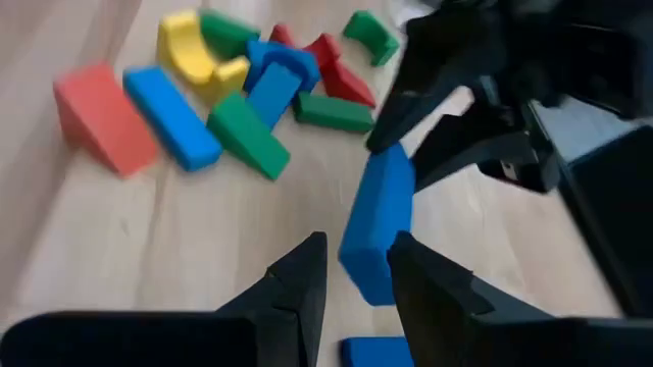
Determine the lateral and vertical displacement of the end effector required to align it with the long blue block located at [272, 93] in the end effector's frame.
left by 55 millimetres; up by 31 millimetres
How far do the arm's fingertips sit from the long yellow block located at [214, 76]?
175 millimetres
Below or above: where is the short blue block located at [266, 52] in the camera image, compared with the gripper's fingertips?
above
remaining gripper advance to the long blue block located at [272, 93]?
174 millimetres
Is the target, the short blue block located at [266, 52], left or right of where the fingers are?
left
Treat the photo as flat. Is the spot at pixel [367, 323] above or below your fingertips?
below
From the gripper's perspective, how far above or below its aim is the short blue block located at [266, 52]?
up by 62 millimetres
